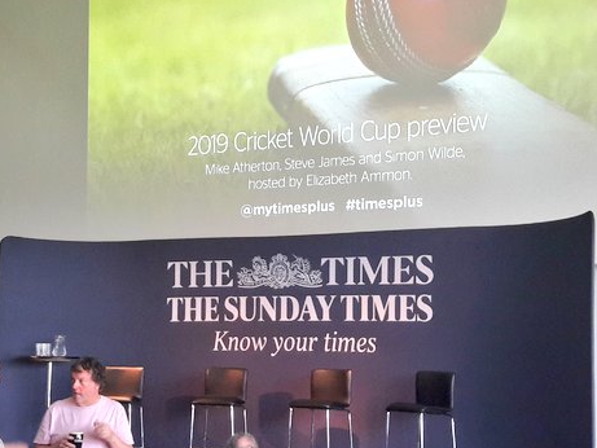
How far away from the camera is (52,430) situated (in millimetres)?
5200

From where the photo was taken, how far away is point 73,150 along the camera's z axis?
9.68m

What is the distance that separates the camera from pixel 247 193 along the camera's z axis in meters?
8.82

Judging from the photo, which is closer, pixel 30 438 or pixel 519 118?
pixel 519 118

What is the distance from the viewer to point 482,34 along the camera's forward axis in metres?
8.14

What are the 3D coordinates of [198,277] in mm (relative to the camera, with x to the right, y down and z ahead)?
(-840, 453, 8950)

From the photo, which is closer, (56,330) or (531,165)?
(531,165)

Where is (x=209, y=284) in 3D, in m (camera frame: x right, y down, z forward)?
(-0.75, 0.51, 8.92)

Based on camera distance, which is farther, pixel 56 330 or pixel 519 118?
pixel 56 330

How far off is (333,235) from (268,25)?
6.07 feet

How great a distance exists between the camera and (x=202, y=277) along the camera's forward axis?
893 cm

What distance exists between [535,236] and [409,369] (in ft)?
4.72

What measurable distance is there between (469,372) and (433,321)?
479mm

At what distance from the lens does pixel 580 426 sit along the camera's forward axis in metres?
7.21

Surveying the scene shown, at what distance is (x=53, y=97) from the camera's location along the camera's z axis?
9839mm

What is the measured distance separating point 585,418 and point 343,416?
206cm

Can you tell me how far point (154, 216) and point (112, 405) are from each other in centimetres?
407

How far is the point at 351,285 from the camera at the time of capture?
332 inches

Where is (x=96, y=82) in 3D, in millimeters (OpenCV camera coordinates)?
(-1808, -1266, 9566)

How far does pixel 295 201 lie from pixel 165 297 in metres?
1.46

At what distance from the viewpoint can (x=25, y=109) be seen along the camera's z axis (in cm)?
994
